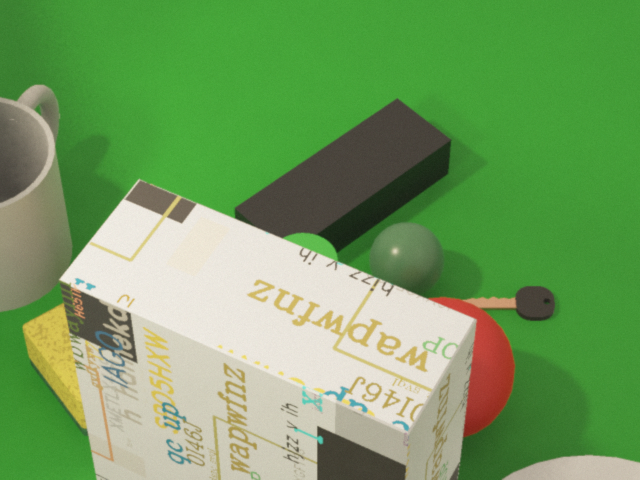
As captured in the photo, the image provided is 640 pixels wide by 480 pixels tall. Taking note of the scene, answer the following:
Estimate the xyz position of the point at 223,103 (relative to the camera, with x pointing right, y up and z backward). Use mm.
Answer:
(-56, 80, -1013)

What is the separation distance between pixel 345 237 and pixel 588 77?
195 millimetres

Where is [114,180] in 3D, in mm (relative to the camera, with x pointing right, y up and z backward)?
(-116, 34, -975)

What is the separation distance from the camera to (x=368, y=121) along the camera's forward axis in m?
0.965

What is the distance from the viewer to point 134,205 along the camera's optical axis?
28.09 inches

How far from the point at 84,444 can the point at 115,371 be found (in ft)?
0.507

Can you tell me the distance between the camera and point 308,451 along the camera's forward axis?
69.0 centimetres

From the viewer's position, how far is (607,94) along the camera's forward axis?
101.8cm

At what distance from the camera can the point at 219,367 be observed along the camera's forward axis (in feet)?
2.221

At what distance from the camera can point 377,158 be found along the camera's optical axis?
948 millimetres

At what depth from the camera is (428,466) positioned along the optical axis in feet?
2.297

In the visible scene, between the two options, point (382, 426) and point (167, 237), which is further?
point (167, 237)

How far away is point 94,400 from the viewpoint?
750 millimetres

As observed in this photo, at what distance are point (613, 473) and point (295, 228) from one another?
0.693 feet

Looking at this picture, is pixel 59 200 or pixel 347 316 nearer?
pixel 347 316

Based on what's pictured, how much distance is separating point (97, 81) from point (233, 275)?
1.195ft

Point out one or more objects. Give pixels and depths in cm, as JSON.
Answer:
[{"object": "key", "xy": [522, 303], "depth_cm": 91.6}, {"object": "block", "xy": [353, 179], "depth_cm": 93.8}]

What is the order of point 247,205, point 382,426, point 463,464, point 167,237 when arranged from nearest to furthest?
point 382,426 < point 167,237 < point 463,464 < point 247,205
